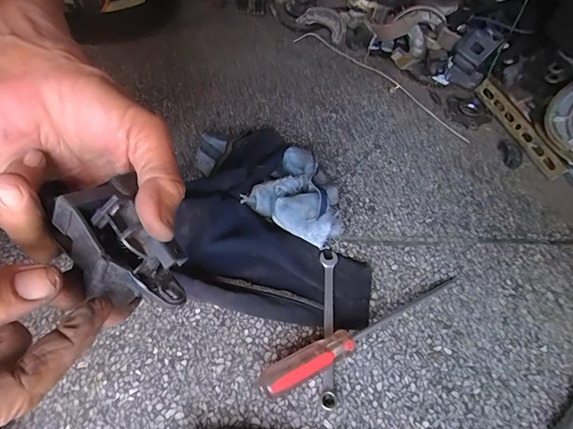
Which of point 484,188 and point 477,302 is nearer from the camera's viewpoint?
point 477,302

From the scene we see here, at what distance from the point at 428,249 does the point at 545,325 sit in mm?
136

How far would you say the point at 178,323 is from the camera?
1.108ft

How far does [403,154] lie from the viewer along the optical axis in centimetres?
48.7

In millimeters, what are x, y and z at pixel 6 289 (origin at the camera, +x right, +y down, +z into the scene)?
(-103, 28, 119)

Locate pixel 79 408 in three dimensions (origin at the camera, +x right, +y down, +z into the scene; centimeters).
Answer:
(-18.5, 17.3, 29.2)

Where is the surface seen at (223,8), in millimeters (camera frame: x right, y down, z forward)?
(-128, -414, 670)

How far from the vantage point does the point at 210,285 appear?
0.34 meters

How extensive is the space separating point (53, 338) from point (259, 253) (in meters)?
0.25

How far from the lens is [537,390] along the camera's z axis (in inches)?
13.26

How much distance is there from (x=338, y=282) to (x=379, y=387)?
106mm

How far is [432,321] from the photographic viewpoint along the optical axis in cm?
36.3

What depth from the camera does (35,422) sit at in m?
0.28

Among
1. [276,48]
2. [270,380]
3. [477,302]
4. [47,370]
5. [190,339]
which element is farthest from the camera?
[276,48]

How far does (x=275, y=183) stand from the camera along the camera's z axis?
402mm

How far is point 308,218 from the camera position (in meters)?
0.36

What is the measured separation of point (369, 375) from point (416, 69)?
49.8cm

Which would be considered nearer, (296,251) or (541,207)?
(296,251)

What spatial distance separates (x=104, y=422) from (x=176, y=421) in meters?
0.06

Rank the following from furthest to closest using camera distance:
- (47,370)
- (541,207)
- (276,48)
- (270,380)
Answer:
(276,48) → (541,207) → (270,380) → (47,370)

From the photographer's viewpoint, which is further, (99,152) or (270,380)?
(270,380)

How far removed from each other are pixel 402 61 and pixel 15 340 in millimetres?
640

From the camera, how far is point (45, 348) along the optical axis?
128 mm
